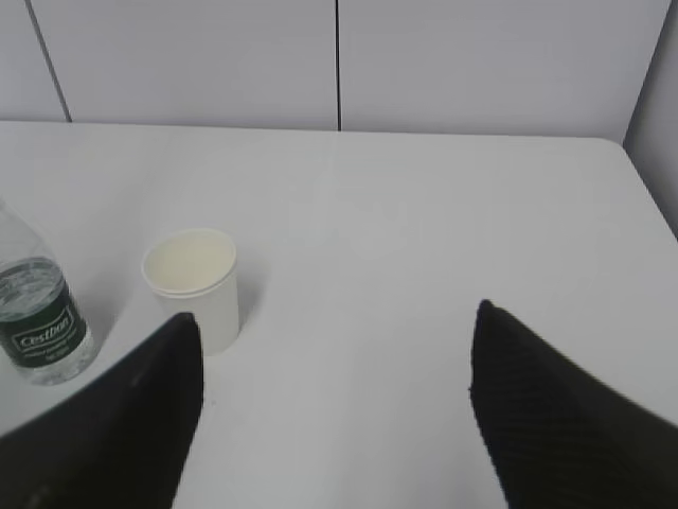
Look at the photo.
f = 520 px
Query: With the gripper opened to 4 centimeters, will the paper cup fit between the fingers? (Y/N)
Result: N
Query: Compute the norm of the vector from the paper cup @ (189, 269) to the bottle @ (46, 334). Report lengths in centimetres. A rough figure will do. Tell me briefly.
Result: Best guess: 12 centimeters.
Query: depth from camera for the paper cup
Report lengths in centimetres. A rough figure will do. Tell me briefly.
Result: 45 centimeters, roughly.
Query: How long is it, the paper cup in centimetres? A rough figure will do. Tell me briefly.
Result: About 10 centimeters, I think.
